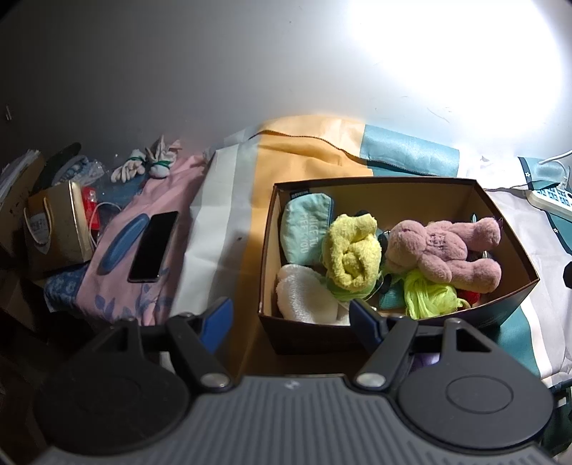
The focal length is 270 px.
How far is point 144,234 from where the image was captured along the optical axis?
0.495 m

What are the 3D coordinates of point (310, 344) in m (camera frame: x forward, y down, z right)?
(0.266, 0.113, 0.017)

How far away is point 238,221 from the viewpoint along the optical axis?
45.5cm

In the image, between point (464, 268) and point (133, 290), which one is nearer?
point (464, 268)

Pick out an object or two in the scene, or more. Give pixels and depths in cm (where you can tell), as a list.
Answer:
- teal pouch (304, 233): 37.8 cm
- black phone (154, 247): 46.8 cm
- white cloth (307, 300): 27.3 cm
- purple pack (425, 360)
- dark cardboard box (508, 304): 22.1 cm
- pink plush bear (447, 250): 28.4 cm

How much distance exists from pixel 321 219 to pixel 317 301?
0.137 metres

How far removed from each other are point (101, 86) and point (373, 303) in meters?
0.888

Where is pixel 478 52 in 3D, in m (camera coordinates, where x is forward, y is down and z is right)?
(0.361, -0.397, 0.393)

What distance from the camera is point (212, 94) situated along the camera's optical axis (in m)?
0.553

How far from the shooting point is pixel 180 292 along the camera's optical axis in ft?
1.146

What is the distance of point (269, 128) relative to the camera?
0.517 metres

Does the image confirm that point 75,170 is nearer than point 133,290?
No

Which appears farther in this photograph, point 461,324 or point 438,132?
point 438,132

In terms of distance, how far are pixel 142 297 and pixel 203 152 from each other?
397mm

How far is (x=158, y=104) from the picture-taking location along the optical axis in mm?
579

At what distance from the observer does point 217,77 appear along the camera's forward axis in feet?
1.700

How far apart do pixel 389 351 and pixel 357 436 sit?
3.7 cm

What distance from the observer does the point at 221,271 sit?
1.317 ft
